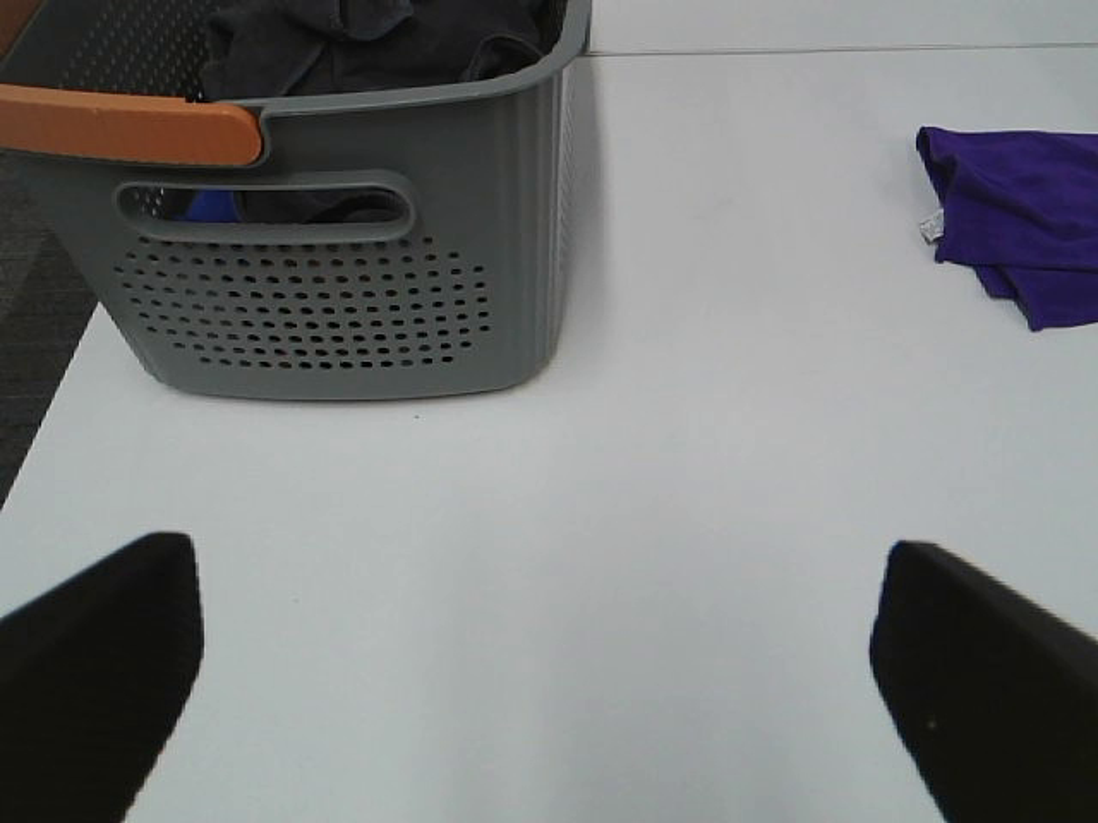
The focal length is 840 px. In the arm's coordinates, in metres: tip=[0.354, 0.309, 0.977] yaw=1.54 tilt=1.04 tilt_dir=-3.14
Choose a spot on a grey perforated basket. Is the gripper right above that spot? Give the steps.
Grey perforated basket: at (343, 292)
Spot straight below the gripper: below the image
Gap right in the image ≈ -0.091 m
Gap up in the image ≈ 0.204 m
Image right, in the arm's axes = (cos(yaw), sin(yaw)) = (cos(1.54), sin(1.54)) = (0.031, 1.000)
Image up, in the arm's axes = (-sin(yaw), cos(yaw)) = (-1.000, 0.031)
Move = gap right × image right + gap up × image up = -0.091 × (0.031, 1.000) + 0.204 × (-1.000, 0.031) = (-0.207, -0.085) m
Goal = tip + move = (0.354, 0.309) + (-0.207, -0.085) = (0.147, 0.224) m
Length of the move = √((-0.207)² + (-0.085)²) = 0.224 m
Lined up (within 0.02 m)? 0.224 ≥ 0.02, so no
